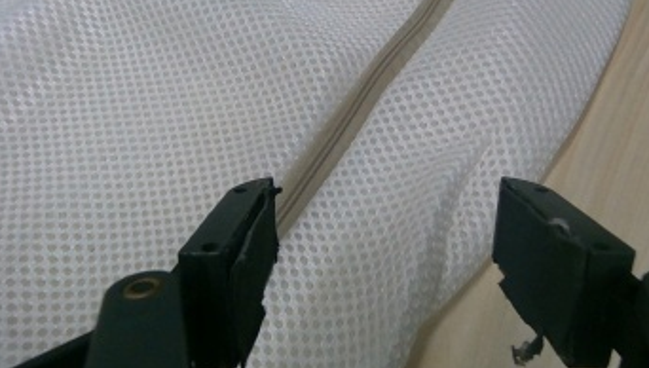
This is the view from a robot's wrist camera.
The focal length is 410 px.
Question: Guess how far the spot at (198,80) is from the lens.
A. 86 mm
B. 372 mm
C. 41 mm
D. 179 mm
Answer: D

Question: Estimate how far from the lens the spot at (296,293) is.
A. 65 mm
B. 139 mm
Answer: B

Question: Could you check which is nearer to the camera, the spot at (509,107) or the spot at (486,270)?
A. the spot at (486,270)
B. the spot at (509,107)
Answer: A

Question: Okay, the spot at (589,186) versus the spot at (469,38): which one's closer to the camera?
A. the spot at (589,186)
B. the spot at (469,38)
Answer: A

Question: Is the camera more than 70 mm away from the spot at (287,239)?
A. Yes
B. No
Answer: A

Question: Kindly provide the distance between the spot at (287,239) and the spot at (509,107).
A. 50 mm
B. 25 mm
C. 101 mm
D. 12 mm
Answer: C

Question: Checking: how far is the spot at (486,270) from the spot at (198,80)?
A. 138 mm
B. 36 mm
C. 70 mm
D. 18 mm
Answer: A

